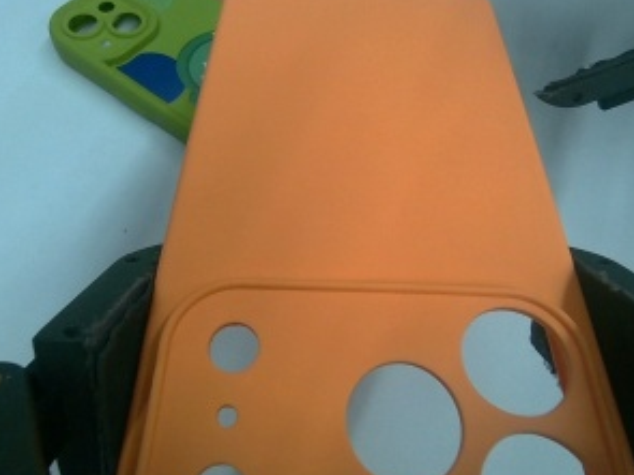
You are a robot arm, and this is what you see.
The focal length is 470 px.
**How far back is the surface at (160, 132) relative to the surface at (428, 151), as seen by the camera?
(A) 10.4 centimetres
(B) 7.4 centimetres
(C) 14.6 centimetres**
(A)

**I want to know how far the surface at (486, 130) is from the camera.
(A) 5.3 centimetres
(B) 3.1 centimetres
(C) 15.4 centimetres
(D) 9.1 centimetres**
(D)

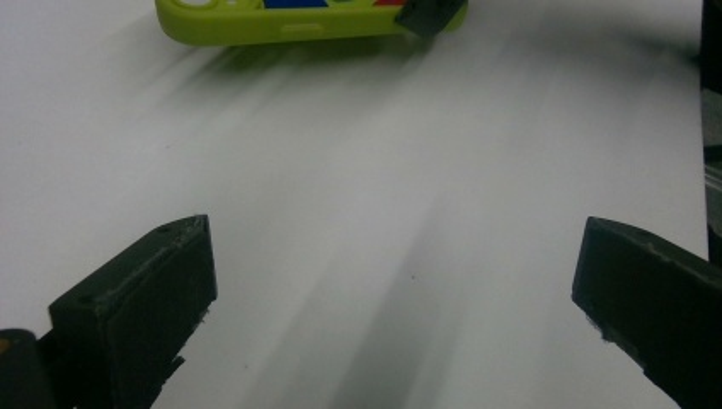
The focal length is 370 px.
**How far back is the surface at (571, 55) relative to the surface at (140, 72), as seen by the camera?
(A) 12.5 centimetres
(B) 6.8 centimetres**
(B)

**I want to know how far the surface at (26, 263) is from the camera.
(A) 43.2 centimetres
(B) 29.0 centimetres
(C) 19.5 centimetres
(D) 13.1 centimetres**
(D)

